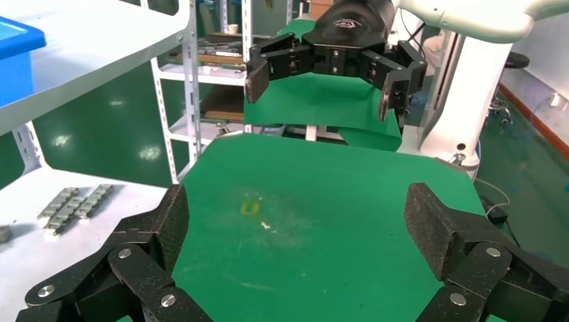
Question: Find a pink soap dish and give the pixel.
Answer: No pink soap dish visible

